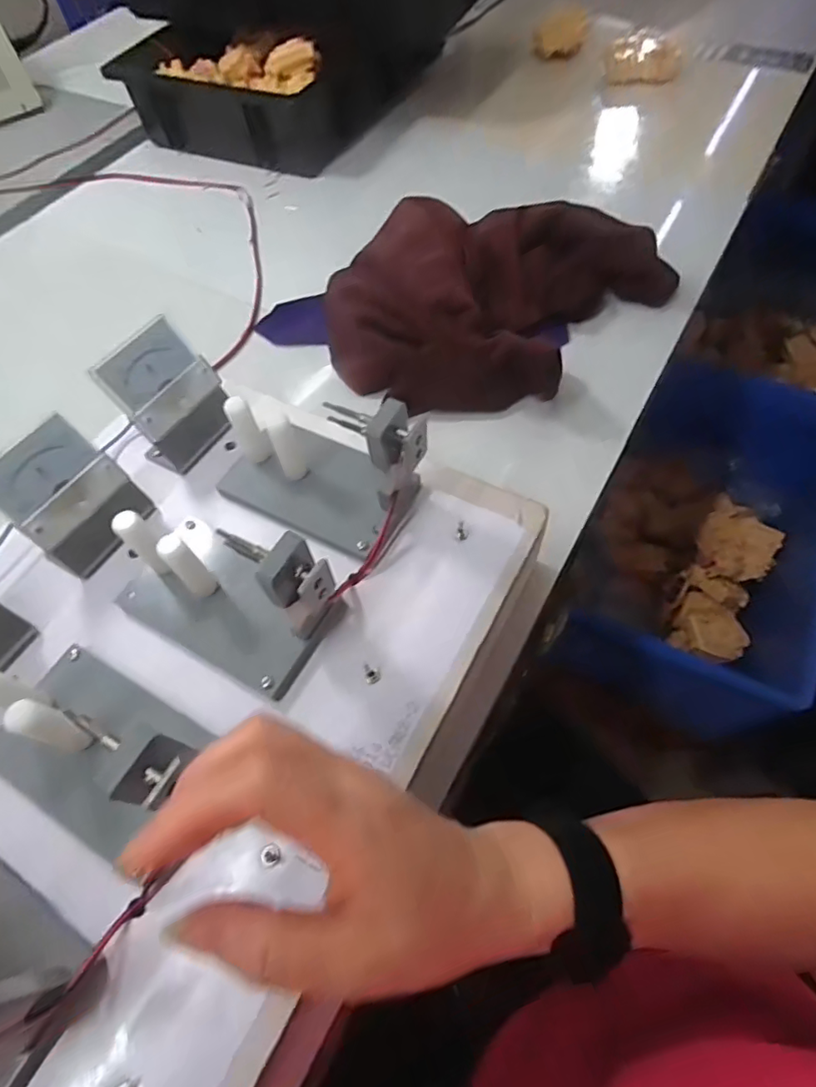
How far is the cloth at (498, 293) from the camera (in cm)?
50.9
